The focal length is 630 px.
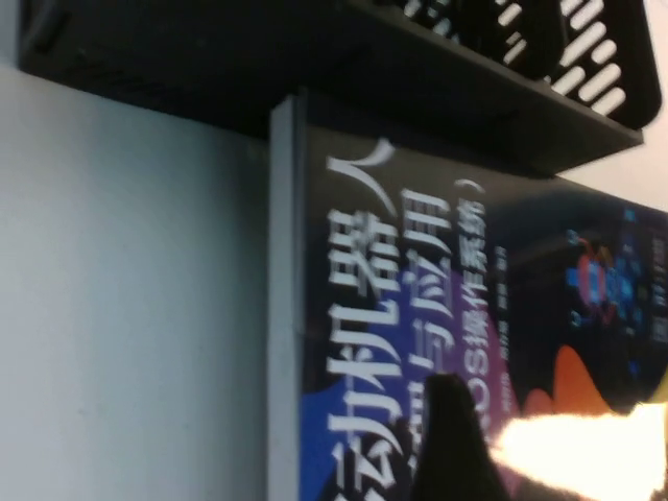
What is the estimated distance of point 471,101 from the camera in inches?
9.93

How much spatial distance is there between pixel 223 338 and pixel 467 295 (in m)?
0.104

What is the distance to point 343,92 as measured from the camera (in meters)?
0.239

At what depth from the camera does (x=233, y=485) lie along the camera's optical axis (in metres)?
0.231

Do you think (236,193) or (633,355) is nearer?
(236,193)

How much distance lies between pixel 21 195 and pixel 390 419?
14.5cm

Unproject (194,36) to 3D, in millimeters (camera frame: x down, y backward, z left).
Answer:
(-72, -202, 43)

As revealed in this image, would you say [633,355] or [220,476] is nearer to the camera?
[220,476]

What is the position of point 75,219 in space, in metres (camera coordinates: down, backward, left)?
(-0.015, -0.214, 0.085)

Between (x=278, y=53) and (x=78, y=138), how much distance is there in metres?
0.075

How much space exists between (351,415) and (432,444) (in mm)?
131

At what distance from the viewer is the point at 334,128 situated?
0.774ft

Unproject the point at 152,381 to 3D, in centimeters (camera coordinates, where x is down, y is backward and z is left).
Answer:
(4.0, -21.9, 6.1)

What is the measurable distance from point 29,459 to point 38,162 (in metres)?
0.094

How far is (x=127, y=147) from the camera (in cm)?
23.4

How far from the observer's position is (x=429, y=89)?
24.1 centimetres

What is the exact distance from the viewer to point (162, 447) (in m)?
0.216

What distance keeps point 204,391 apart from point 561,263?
0.198 meters

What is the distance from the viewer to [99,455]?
7.95 inches

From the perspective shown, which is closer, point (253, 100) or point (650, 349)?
point (253, 100)

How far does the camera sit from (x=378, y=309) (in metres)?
0.233
